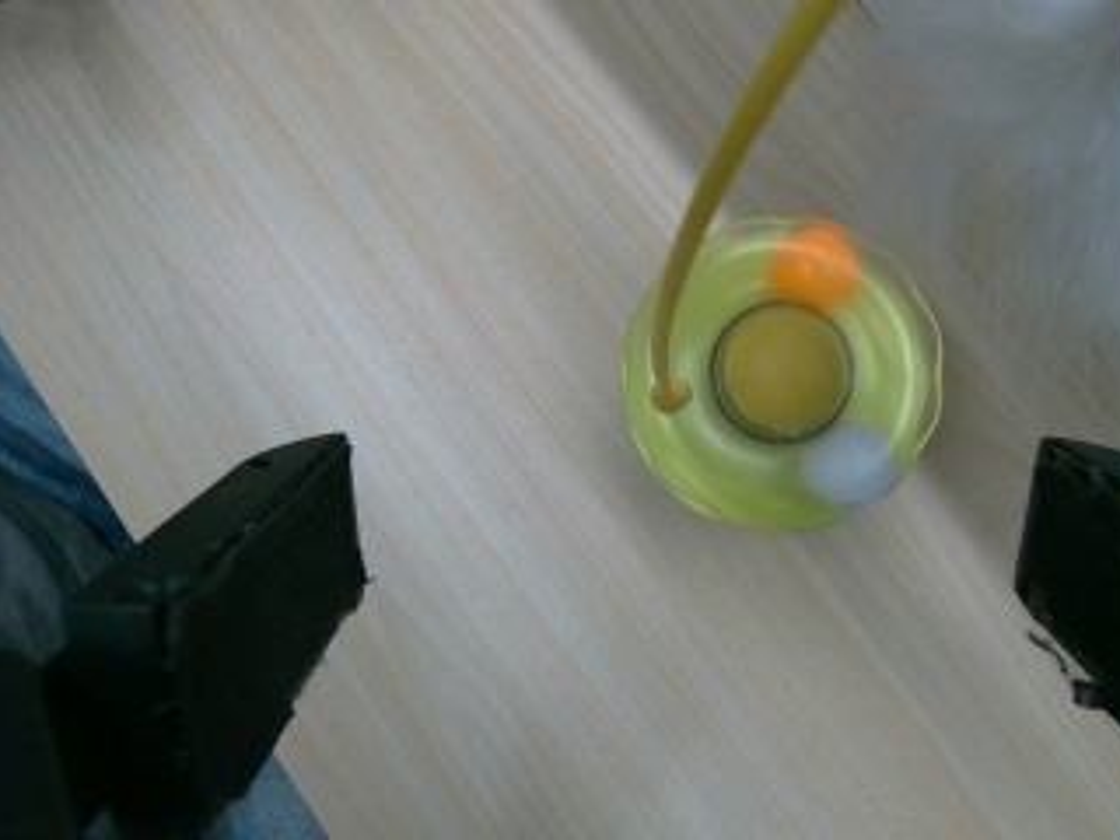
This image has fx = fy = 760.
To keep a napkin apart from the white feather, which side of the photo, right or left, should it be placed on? Left
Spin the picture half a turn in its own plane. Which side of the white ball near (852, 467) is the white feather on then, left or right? Left
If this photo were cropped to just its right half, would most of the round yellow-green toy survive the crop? Yes
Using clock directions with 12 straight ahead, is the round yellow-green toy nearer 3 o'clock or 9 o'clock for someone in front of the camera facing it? 9 o'clock
